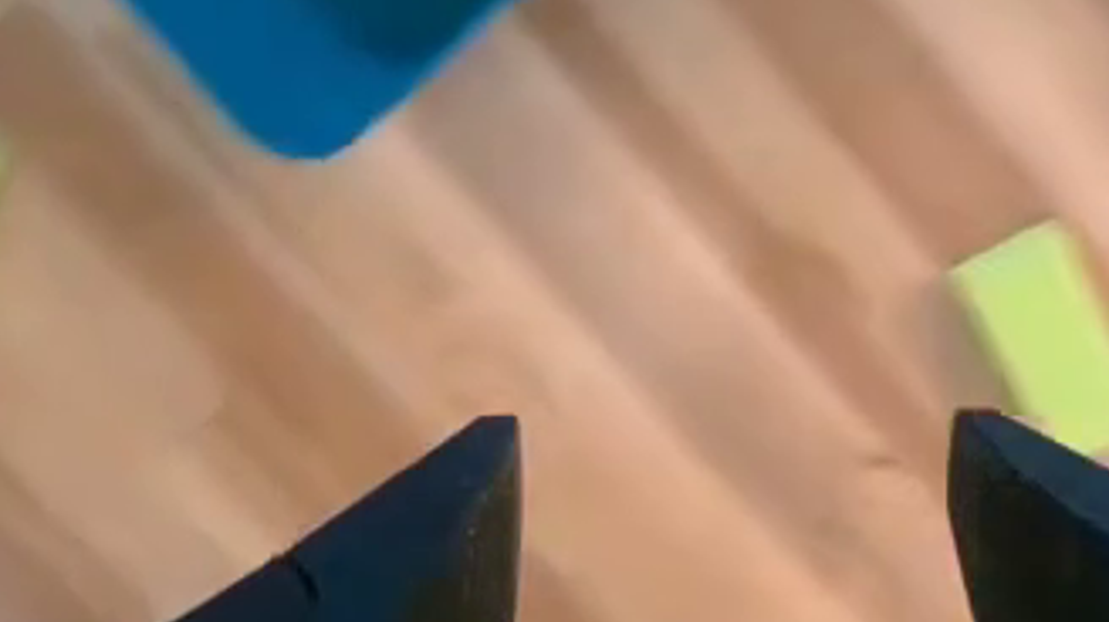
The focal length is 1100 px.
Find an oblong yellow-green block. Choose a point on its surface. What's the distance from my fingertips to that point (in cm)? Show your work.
Where the fingertips would meet: at (746, 458), depth ≈ 10.9 cm
Oblong yellow-green block: at (1022, 285), depth ≈ 28.4 cm
Ahead = object depth − fingertip depth = 28.4 − 10.9 = 17.5 cm
Right of the fingertips ≈ 8.9 cm
Down from the fingertips ≈ -1.5 cm
Distance = √(ahead² + right² + down²) = √(17.5² + 8.9² + (-1.5)²) = 19.7 cm
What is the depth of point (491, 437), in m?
0.100
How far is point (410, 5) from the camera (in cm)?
29.0
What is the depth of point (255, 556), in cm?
34.2
